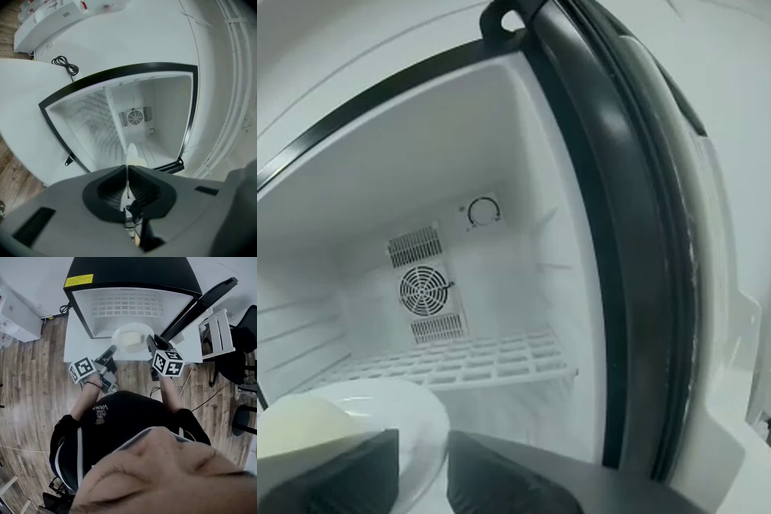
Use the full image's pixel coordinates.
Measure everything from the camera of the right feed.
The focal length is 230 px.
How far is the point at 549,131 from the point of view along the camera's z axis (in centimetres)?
15.1

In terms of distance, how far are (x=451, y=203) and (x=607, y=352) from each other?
0.291 meters

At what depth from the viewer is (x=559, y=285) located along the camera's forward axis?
8.39 inches

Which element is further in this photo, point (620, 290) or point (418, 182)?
point (418, 182)

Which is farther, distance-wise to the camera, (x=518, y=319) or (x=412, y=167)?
(x=518, y=319)

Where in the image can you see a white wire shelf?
(463, 358)

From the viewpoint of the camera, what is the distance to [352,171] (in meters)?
0.194

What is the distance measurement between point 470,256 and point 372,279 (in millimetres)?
176

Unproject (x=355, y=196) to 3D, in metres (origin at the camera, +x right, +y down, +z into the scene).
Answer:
(-0.179, -0.082, 0.241)

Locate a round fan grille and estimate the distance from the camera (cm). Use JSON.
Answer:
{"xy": [424, 292], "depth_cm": 34.3}

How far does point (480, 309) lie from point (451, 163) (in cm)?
21.1

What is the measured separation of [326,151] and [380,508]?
0.245m

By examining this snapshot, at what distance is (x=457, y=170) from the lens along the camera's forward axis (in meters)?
0.280

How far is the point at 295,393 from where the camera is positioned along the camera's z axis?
182 millimetres

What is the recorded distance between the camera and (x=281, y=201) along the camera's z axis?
0.547 ft

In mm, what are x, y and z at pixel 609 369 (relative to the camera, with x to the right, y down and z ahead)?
(69, 71, 153)

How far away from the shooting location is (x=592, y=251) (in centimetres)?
15.2

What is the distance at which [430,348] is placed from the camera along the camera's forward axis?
331 millimetres

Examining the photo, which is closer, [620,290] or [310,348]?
[620,290]
